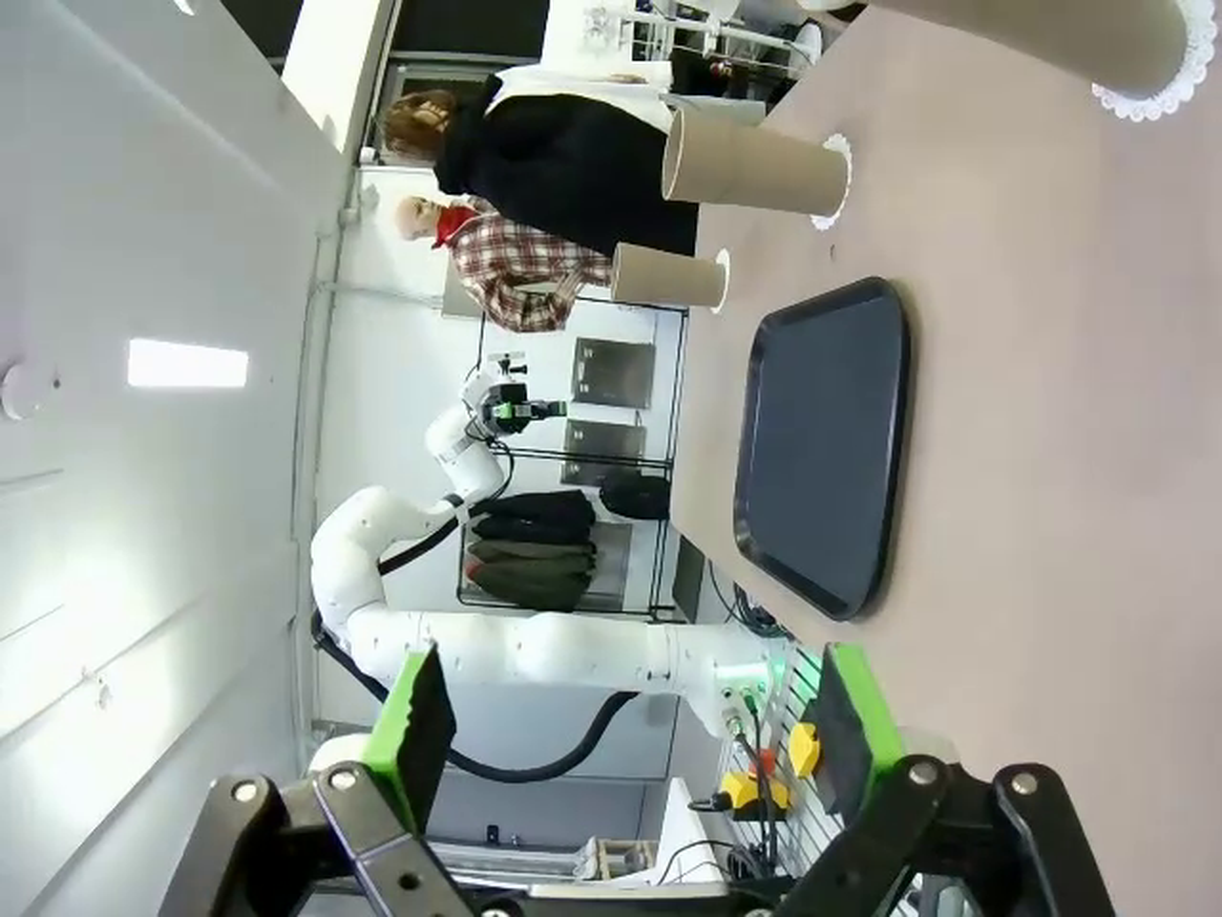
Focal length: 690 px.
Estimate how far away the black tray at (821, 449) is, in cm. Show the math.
Actual span ≈ 26.3 cm
Opposite edges: (803, 594), (840, 289)
Apparent span = √((840 - 803)² + (594 - 289)²) = 307 px
Depth = focal length · actual span / apparent span = 690 · 26.3 / 307 = 59.1 cm
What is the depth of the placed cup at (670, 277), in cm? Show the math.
Actual span ≈ 6.9 cm
Opposite edges: (668, 302), (672, 254)
Apparent span = √((672 - 668)² + (302 - 254)²) = 48 px
Depth = focal length · actual span / apparent span = 690 · 6.9 / 48 = 99.2 cm
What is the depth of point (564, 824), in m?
4.89
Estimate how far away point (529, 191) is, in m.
1.86
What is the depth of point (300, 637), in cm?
425.4
